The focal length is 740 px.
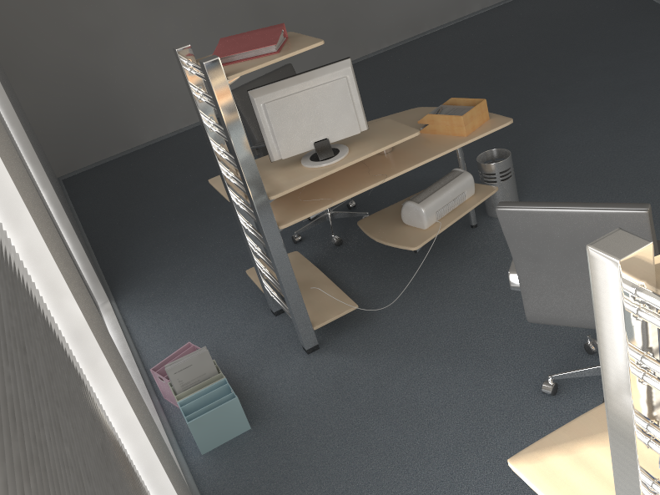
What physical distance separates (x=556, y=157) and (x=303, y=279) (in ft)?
6.64

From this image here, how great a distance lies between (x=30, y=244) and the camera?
1.73 metres

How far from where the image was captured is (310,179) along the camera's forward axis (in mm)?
3482

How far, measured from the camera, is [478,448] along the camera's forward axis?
9.71 feet

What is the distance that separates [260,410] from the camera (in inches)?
139

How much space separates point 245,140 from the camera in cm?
328

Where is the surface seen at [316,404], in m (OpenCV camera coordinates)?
(-0.06, 0.73, 3.47)

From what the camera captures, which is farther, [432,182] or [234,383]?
[432,182]

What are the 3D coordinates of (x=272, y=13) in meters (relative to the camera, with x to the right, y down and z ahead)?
(-0.60, -2.46, 7.79)

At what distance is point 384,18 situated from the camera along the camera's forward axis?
328 inches

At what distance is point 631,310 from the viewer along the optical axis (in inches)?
46.3

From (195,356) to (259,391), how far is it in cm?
38

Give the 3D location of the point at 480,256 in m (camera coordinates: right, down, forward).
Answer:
(0.85, 0.05, 4.18)

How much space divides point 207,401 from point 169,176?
3632mm

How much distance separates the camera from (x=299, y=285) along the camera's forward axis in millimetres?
4171

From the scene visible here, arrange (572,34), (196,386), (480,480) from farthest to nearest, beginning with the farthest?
(572,34), (196,386), (480,480)

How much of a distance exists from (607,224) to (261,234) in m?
1.92

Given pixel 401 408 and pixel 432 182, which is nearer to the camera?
pixel 401 408

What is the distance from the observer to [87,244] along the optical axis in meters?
5.79

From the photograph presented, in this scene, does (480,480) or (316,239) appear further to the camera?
(316,239)

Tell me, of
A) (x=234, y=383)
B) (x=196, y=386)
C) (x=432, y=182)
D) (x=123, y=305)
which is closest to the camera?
(x=196, y=386)

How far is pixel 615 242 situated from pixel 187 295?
3.81 metres

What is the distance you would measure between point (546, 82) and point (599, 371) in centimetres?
384
